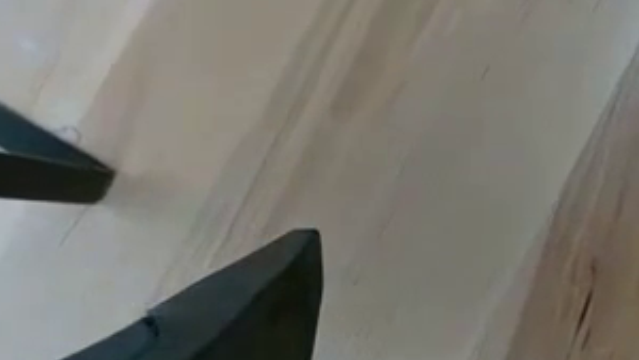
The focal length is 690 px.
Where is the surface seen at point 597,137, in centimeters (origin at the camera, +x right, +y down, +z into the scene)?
(7.8, -1.2, 18.4)

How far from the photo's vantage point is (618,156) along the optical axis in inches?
7.18

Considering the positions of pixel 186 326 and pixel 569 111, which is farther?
pixel 569 111

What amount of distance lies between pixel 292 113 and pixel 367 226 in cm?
4.0

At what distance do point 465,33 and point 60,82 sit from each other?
0.12m

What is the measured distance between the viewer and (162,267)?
0.700 feet

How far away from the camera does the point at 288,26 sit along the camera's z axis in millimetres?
210

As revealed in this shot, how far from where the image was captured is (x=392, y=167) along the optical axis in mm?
199

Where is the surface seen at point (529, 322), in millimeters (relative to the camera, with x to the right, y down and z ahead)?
(58, 40, 185)

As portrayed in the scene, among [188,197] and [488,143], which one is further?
[188,197]

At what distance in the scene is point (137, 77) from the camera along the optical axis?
0.724ft

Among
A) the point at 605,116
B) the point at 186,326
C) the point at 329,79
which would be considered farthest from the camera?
the point at 329,79

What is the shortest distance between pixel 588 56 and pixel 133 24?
13.7 cm

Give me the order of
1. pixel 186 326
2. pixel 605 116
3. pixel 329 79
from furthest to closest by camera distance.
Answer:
pixel 329 79 → pixel 605 116 → pixel 186 326

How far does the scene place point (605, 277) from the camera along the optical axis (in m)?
0.18

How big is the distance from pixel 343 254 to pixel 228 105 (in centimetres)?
5.6

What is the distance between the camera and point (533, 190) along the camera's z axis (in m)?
0.19

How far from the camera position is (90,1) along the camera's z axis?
0.744ft

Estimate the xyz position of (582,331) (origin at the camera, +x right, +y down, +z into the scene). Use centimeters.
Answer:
(7.2, 4.2, 18.1)

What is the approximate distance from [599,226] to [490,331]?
0.04 meters

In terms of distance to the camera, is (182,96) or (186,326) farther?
(182,96)

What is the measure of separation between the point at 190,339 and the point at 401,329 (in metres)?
0.13

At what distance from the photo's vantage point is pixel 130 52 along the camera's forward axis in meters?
0.22
